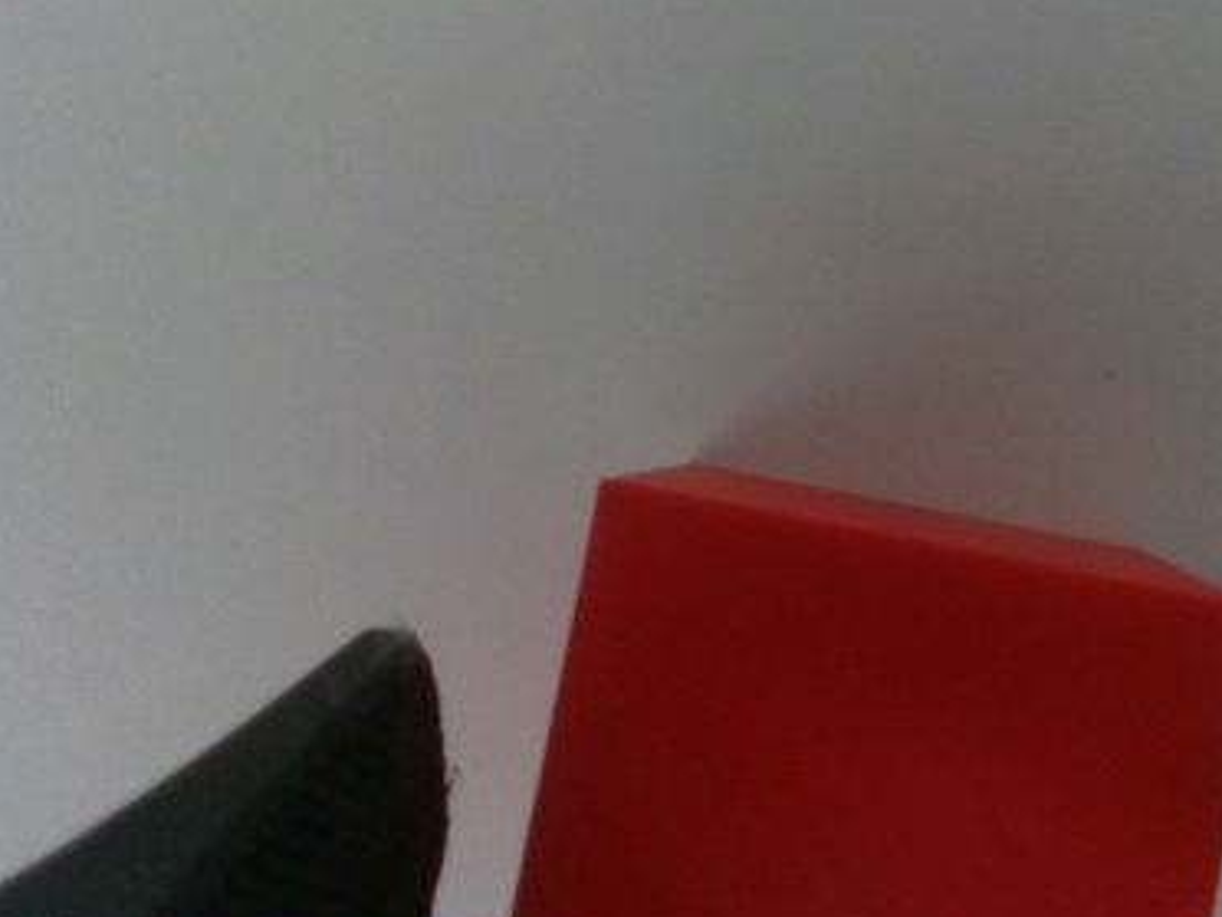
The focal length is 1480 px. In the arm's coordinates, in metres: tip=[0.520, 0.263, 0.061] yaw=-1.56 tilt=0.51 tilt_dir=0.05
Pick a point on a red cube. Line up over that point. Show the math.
Red cube: pixel (891, 711)
Going straight down, the gripper lands at: (878, 753)
Gap right in the image ~ 0.000 m
Gap up in the image ~ 0.005 m
Image right, in the arm's axes = (cos(yaw), sin(yaw)) = (cos(-1.56), sin(-1.56)) = (0.011, -1.000)
Image up, in the arm's axes = (-sin(yaw), cos(yaw)) = (1.000, 0.011)
Move = gap right * image right + gap up * image up = 0.000 * (0.011, -1.000) + 0.005 * (1.000, 0.011) = (0.005, 0.000) m
New position = tip + move = (0.520, 0.263) + (0.005, 0.000) = (0.525, 0.263) m
Length of the move = sqrt(0.005**2 + 0.000**2) = 0.005 m
Lined up to begin with (within 0.02 m)? 0.005 < 0.02, so yes
